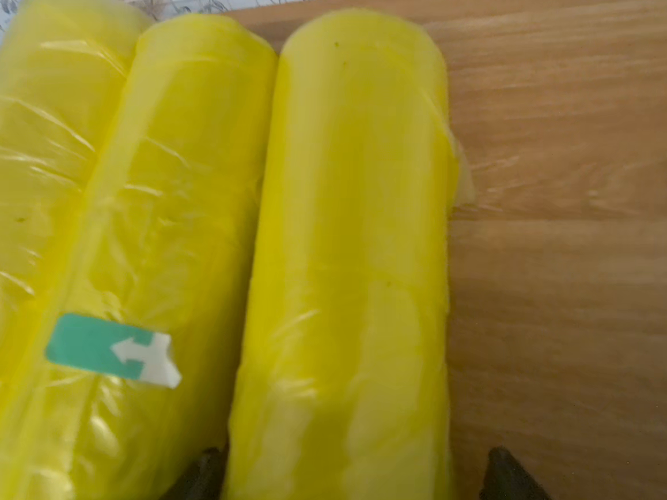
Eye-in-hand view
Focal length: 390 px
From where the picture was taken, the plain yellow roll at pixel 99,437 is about 7.5 centimetres away.
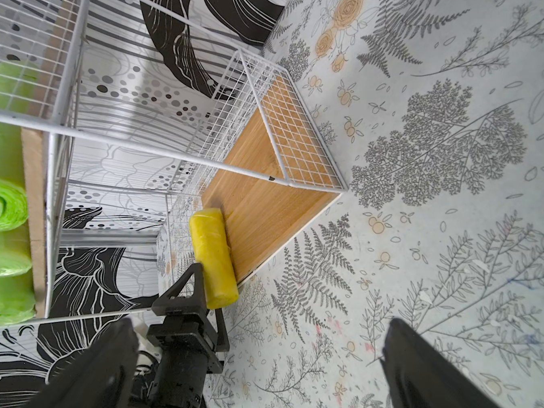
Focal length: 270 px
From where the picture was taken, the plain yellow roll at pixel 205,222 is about 42.7 centimetres away.
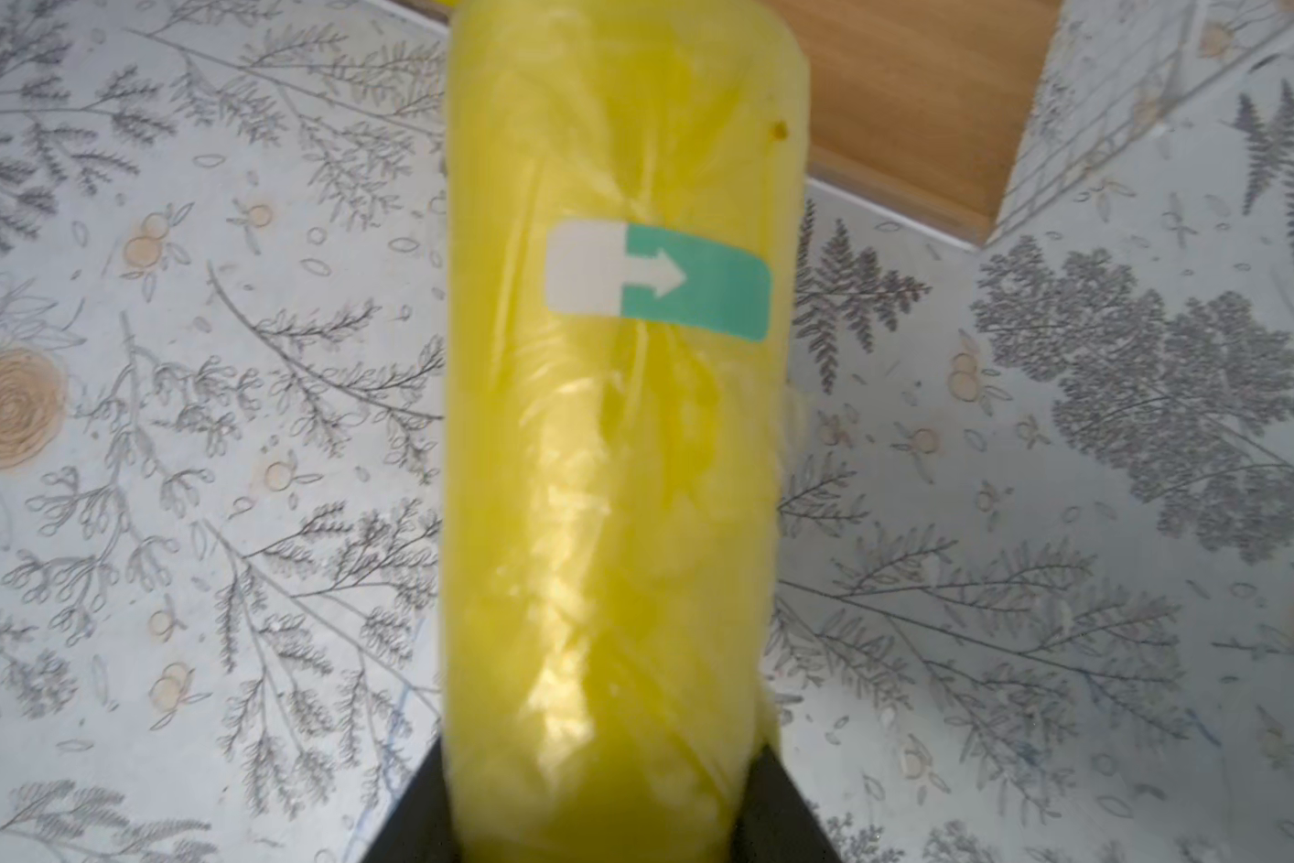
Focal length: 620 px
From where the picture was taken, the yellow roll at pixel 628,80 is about 7.0 centimetres away.
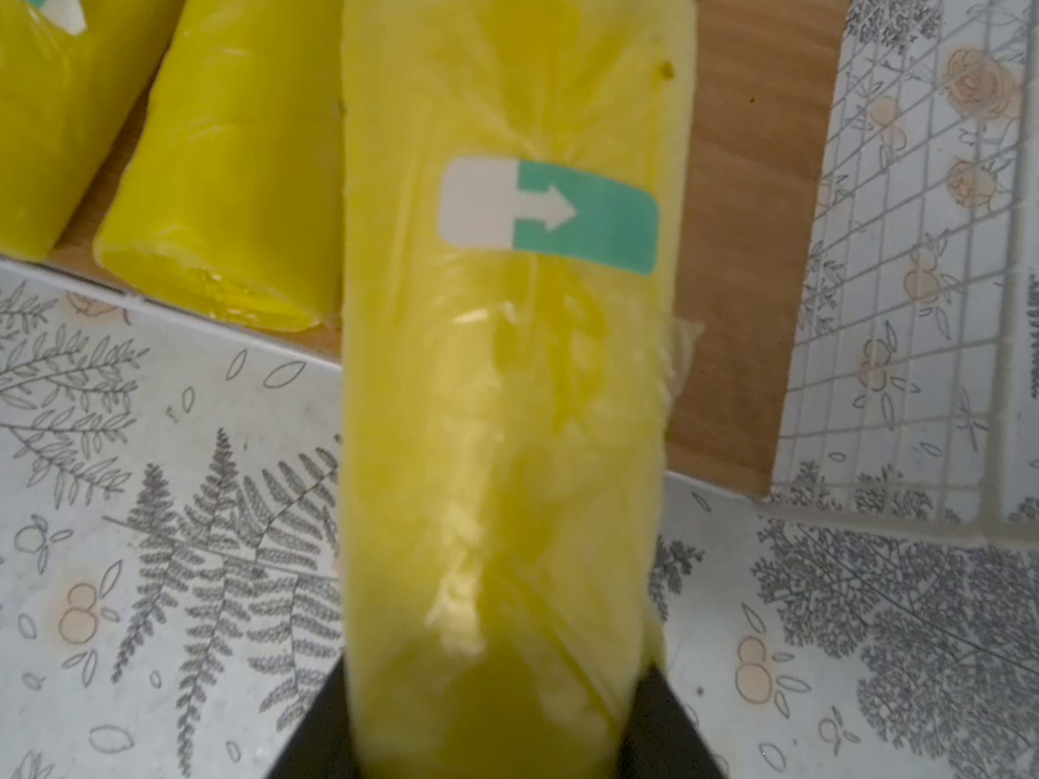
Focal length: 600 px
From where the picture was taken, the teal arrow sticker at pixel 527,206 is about 6.7 centimetres away.
